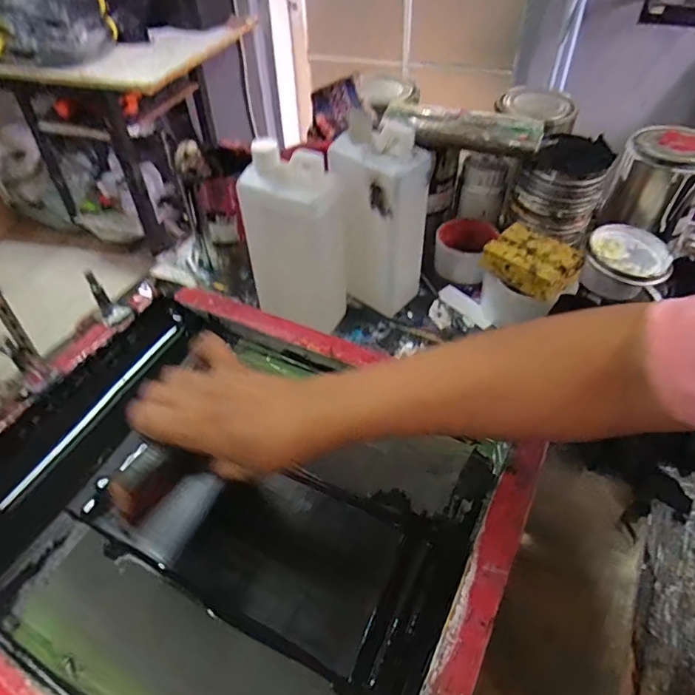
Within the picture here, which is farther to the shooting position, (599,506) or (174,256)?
(174,256)

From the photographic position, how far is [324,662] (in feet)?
1.219

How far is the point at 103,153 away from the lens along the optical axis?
1913 millimetres

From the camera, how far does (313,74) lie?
2184 mm

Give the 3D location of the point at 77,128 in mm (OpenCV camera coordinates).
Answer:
(-847, -687, 1596)

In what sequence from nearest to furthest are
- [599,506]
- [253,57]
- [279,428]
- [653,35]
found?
[279,428], [599,506], [653,35], [253,57]

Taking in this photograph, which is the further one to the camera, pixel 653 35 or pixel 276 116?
pixel 276 116

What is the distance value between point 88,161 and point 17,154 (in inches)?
17.08

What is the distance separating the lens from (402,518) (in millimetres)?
442

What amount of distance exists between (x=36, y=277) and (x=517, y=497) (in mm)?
2076

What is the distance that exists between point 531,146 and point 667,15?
1.414 metres

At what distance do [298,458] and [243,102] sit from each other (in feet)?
7.281

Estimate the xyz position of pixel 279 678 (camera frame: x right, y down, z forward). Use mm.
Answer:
(-49, 239, 368)

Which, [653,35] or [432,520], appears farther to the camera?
[653,35]

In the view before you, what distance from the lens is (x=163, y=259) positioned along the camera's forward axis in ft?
2.446

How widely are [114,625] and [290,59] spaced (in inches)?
86.23

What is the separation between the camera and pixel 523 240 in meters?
0.594

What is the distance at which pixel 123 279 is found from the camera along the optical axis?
2187 mm

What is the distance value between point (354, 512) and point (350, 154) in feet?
1.136

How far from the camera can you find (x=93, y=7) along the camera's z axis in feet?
5.157

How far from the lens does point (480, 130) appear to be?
625 mm

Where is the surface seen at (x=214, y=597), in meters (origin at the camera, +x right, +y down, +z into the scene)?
(-0.108, 0.202, 0.411)

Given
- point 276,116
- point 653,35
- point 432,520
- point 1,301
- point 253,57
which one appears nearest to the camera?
point 432,520
